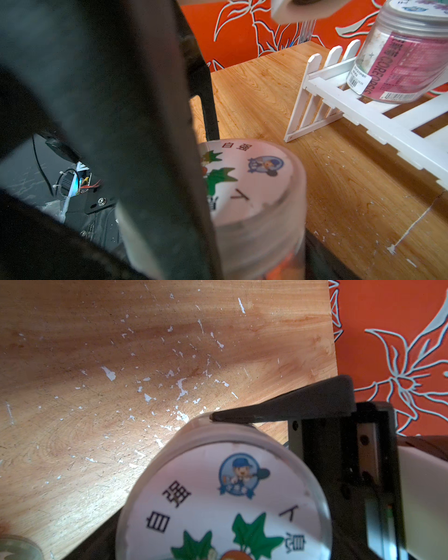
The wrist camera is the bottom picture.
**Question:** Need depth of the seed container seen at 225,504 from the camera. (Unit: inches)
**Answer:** 2.6 inches or so.

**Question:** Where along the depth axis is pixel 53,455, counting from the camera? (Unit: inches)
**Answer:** That's 7.7 inches.

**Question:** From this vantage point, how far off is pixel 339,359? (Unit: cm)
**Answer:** Around 61.3 centimeters.

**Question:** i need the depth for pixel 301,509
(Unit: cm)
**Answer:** The depth is 6.9 centimeters.

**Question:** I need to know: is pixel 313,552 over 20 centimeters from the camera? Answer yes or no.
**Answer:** No

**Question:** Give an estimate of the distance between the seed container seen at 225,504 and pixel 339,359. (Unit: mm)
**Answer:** Roughly 705 millimeters in a straight line.

